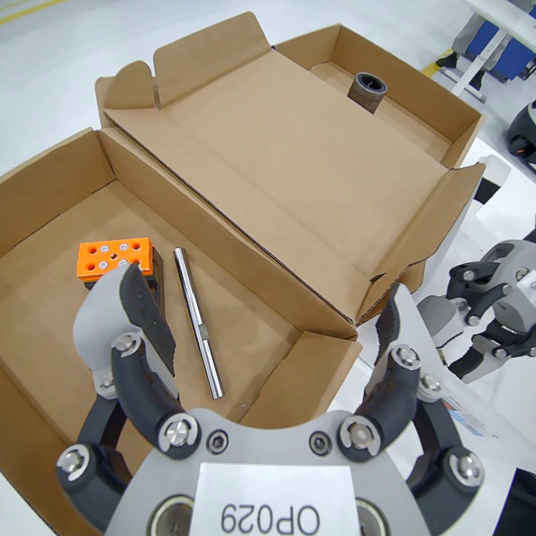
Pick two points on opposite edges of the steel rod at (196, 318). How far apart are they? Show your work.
True size ≈ 14.9 cm
Edge pixels: (177, 247), (219, 397)
Apparent size = √((219 − 177)² + (397 − 247)²) = 156 px
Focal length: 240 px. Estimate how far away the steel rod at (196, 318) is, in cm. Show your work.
Distance from the camera = focal length × true size / apparent size = 240 × 14.9 / 156 = 22.9 cm
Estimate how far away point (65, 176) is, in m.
0.232
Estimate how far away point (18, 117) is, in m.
1.112
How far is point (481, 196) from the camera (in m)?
0.311
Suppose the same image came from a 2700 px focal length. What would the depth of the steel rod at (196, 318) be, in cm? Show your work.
Distance from the camera = focal length × true size / apparent size = 2700 × 14.9 / 156 = 257.9 cm
